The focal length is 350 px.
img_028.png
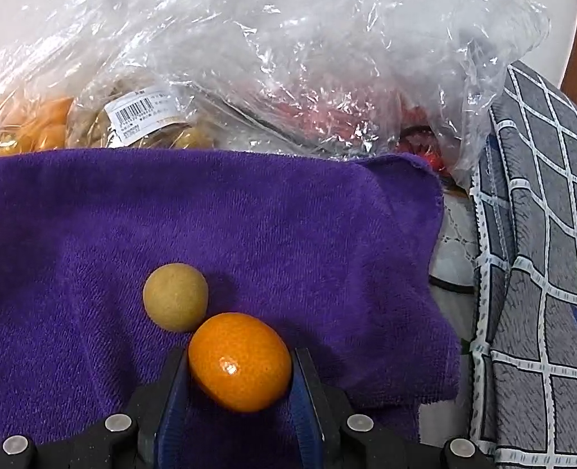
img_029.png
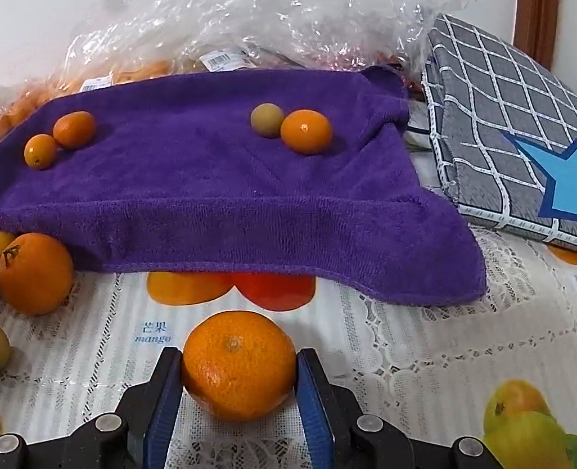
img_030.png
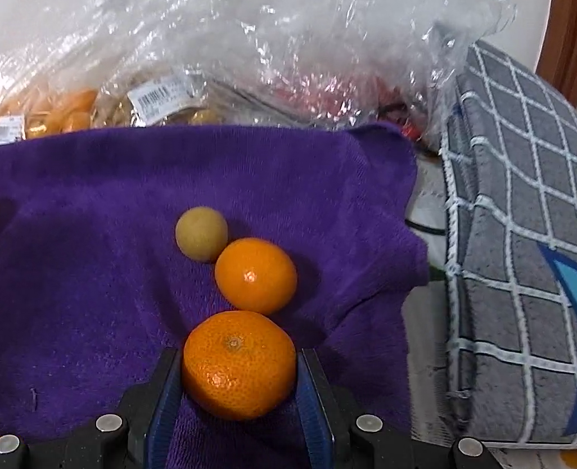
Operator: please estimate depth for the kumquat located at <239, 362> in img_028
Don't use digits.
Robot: Ten centimetres.
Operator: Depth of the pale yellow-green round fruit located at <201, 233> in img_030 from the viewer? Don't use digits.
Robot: Sixteen centimetres.
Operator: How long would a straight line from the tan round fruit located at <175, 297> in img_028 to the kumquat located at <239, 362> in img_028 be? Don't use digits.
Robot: Four centimetres.
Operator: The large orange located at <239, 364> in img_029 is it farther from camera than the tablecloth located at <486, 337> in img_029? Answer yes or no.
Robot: No.
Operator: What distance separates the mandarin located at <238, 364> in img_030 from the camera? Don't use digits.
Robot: Ten centimetres.
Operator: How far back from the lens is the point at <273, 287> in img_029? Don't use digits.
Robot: Sixteen centimetres.
